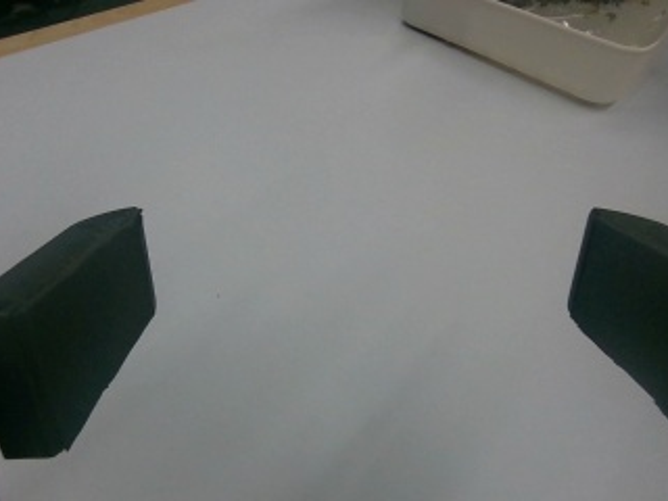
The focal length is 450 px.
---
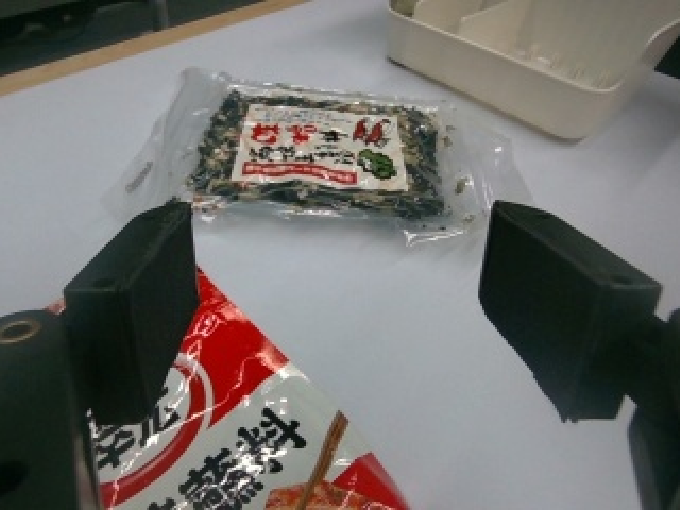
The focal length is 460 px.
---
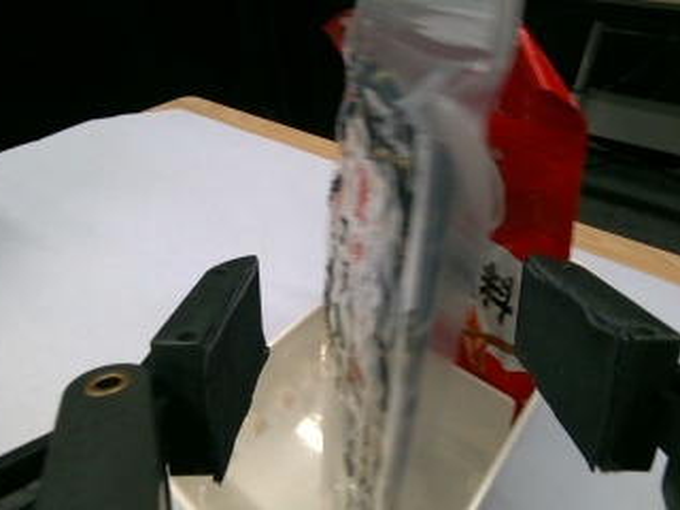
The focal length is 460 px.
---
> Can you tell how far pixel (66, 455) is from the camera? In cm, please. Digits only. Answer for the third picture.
5.3
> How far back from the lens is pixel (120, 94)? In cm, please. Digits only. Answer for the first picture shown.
32.3
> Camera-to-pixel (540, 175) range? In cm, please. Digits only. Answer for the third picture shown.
17.3
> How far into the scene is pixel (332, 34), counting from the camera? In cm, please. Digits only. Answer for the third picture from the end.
41.6
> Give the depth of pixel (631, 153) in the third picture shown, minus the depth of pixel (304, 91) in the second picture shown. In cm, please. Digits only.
148.1
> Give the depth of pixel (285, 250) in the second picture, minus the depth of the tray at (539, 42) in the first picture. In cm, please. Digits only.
-7.1
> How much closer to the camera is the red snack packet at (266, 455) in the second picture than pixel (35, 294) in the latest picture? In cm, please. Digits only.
19.7
